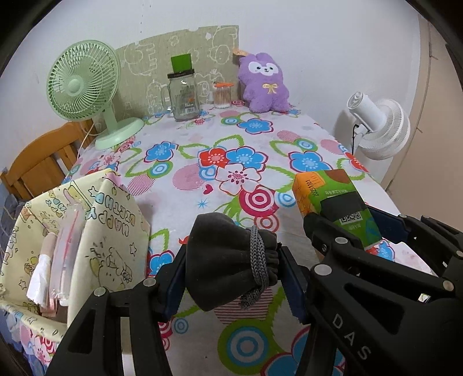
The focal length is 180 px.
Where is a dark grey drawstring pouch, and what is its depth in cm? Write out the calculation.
Pixel: (223, 260)
Edge pixels: (185, 261), (279, 261)
Span in pixels = 279 - 185 = 94 px
Actual span ≈ 5.1 cm
Depth = focal length · actual span / span in pixels = 180 · 5.1 / 94 = 9.8 cm
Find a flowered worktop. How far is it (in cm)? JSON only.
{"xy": [249, 185], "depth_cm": 25.0}
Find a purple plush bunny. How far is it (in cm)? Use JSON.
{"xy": [266, 84], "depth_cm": 40.5}
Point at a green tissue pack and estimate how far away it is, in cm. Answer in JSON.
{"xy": [341, 202], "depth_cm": 11.0}
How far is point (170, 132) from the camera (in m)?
0.395
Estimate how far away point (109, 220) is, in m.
0.116
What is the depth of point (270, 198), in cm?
23.1
